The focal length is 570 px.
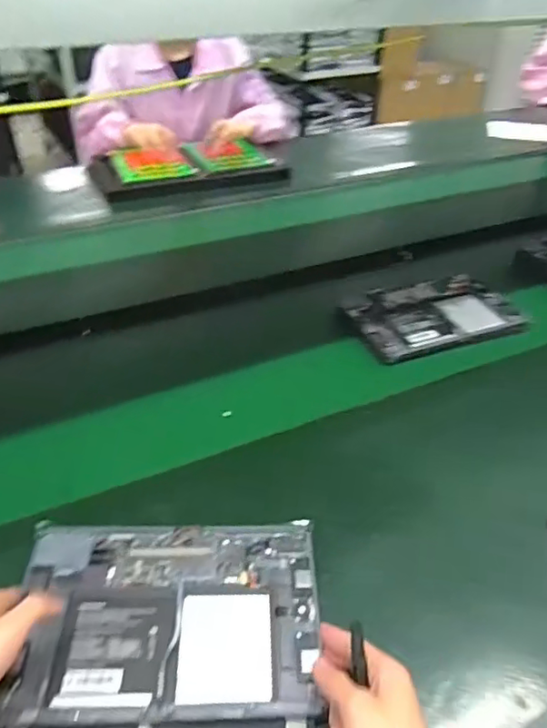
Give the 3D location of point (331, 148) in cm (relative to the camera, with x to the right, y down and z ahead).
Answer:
(16.2, -60.5, 160.8)

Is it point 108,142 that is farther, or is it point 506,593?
point 108,142

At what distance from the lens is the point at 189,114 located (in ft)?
4.789

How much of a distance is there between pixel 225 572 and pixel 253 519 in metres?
0.096

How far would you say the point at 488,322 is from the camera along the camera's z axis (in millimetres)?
848

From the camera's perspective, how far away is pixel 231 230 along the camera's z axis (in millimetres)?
1353

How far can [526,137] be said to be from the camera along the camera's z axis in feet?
5.488

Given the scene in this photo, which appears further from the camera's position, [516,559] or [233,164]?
[233,164]

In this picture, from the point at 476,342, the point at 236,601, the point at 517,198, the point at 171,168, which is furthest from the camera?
the point at 517,198

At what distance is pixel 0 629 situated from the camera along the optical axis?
0.376 m

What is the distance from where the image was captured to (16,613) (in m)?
0.392

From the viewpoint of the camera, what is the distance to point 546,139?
1624mm

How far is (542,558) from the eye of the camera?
56.6 centimetres

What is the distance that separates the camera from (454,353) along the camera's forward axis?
0.792 m

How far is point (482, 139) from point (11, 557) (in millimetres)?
1697

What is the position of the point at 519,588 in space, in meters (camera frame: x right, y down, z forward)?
(0.236, 0.216, 0.551)

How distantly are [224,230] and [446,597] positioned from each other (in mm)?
1005

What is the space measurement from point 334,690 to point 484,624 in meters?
0.207

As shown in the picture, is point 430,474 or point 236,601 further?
point 430,474

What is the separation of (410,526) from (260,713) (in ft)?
0.789

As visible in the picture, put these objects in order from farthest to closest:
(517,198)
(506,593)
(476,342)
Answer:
1. (517,198)
2. (476,342)
3. (506,593)

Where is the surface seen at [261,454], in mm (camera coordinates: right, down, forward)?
(-14, 102, 650)

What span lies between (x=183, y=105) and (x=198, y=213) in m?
0.326
